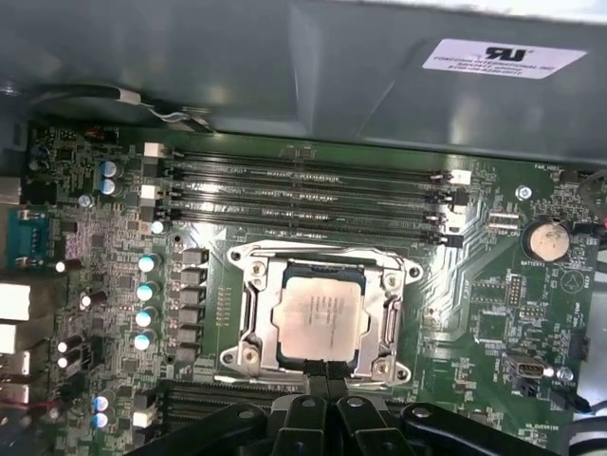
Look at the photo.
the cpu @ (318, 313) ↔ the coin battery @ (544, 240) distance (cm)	12.4
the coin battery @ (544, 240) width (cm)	2.4
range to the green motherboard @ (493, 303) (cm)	20.2
